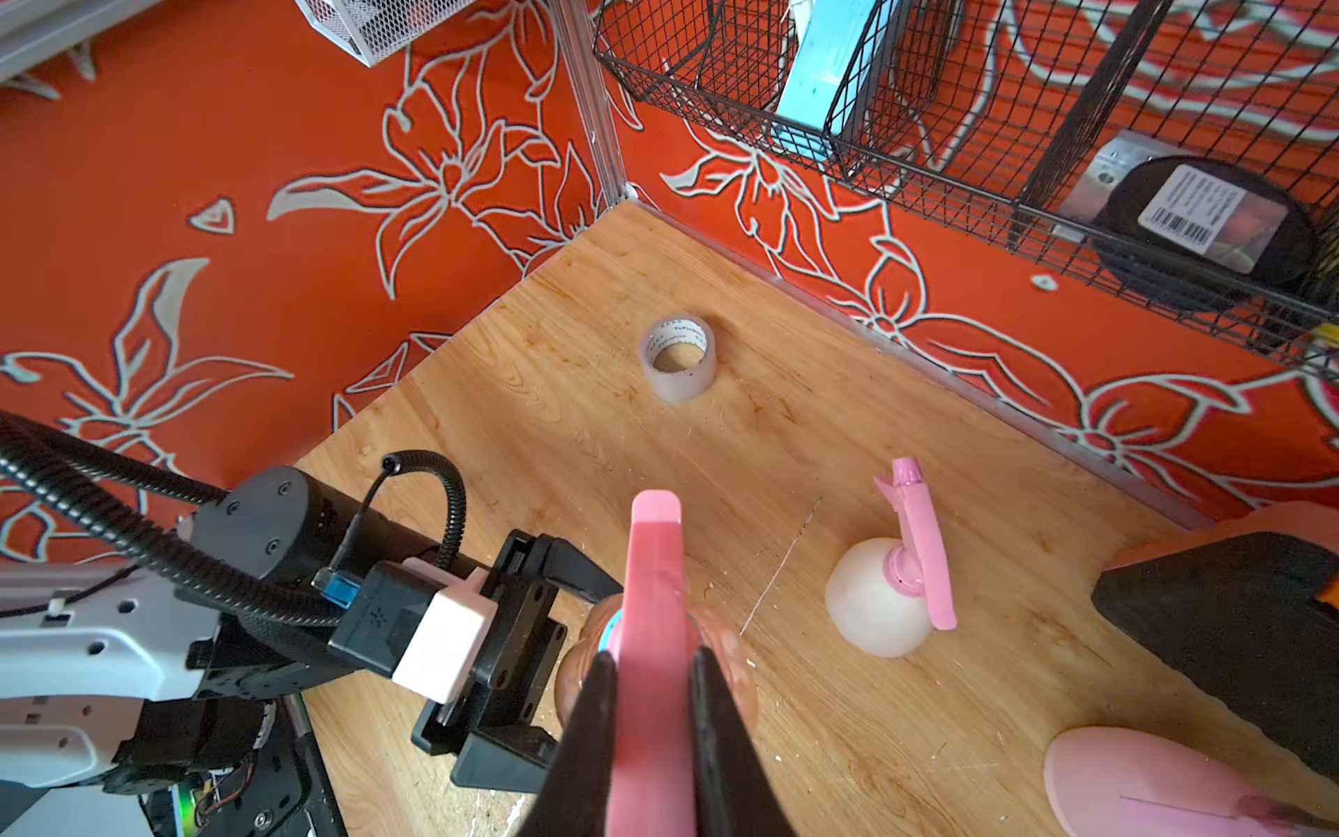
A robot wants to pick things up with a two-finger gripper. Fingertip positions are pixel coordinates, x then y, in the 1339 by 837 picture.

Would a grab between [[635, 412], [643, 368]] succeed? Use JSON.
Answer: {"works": false, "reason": "finger_hits_object"}

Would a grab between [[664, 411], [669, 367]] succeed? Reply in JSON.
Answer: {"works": true}

